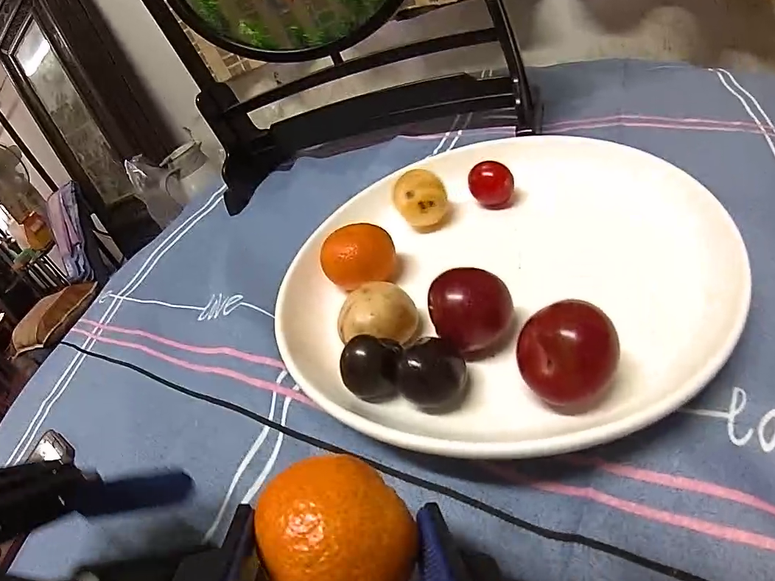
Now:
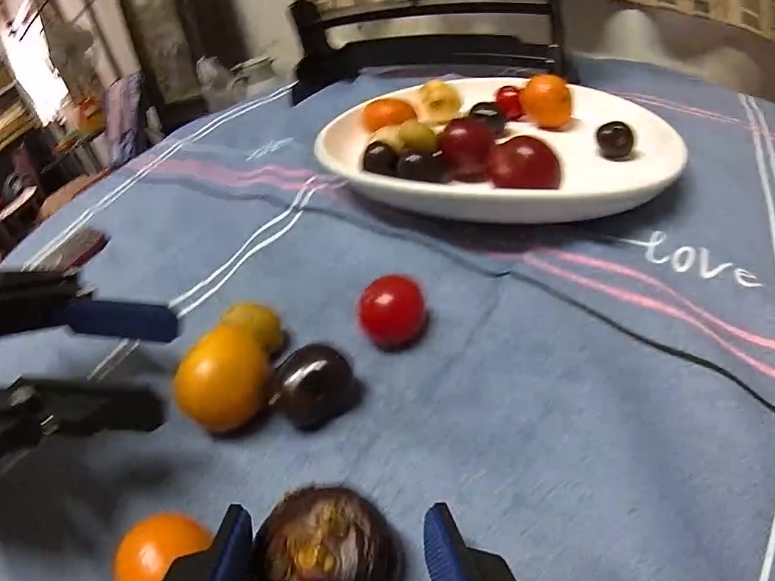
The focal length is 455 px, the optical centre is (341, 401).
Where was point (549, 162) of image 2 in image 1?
[602, 340]
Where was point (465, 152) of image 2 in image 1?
[473, 321]
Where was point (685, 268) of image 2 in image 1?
[773, 444]
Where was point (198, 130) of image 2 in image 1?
[135, 274]
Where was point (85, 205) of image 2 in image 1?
[41, 394]
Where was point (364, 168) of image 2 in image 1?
[351, 384]
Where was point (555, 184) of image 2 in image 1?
[612, 370]
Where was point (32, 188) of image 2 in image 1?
[0, 313]
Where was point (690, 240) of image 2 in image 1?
[772, 390]
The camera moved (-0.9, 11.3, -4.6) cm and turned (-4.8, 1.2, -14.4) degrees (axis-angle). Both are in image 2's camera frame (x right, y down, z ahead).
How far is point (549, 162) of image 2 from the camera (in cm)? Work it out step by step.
Same point in image 1: (602, 340)
Lens distortion: too large to triangulate
Estimated depth ≈ 18.8 cm
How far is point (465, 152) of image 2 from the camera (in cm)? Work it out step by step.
Same point in image 1: (473, 321)
Lens distortion: too large to triangulate
Estimated depth ≈ 23.1 cm
